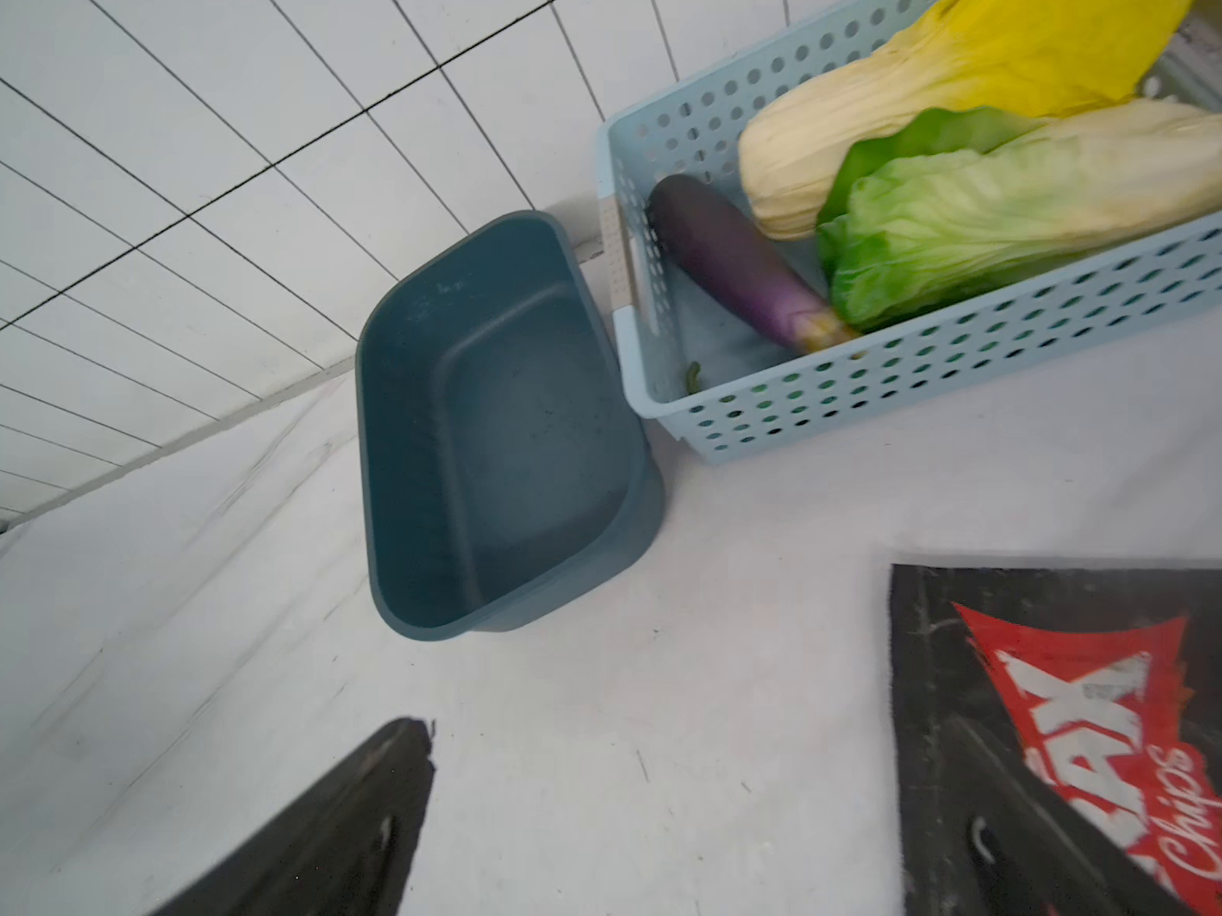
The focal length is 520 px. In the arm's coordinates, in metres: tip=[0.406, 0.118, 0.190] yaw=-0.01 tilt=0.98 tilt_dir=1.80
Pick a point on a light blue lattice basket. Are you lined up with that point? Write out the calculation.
Light blue lattice basket: pixel (1009, 352)
Spot straight below the gripper: (808, 743)
Offset right in the image ≈ 0.113 m
Offset up in the image ≈ 0.153 m
Image right, in the arm's axes = (cos(yaw), sin(yaw)) = (cos(-0.01), sin(-0.01)) = (1.000, -0.010)
Image up, in the arm's axes = (-sin(yaw), cos(yaw)) = (0.010, 1.000)
Move = offset right · image right + offset up · image up = 0.113 · (1.000, -0.010) + 0.153 · (0.010, 1.000) = (0.115, 0.152) m
Goal = tip + move = (0.406, 0.118) + (0.115, 0.152) = (0.521, 0.270) m
Distance to move = √(0.115² + 0.152²) = 0.191 m
Lined up (within 0.02 m)? 0.191 ≥ 0.02, so no
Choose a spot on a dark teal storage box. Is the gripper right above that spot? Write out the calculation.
Dark teal storage box: pixel (497, 426)
Spot straight below the gripper: (808, 743)
Offset right in the image ≈ -0.203 m
Offset up in the image ≈ 0.187 m
Image right, in the arm's axes = (cos(yaw), sin(yaw)) = (cos(-0.01), sin(-0.01)) = (1.000, -0.010)
Image up, in the arm's axes = (-sin(yaw), cos(yaw)) = (0.010, 1.000)
Move = offset right · image right + offset up · image up = -0.203 · (1.000, -0.010) + 0.187 · (0.010, 1.000) = (-0.201, 0.189) m
Goal = tip + move = (0.406, 0.118) + (-0.201, 0.189) = (0.205, 0.307) m
Distance to move = √((-0.201)² + 0.189²) = 0.276 m
Lined up (within 0.02 m)? 0.276 ≥ 0.02, so no
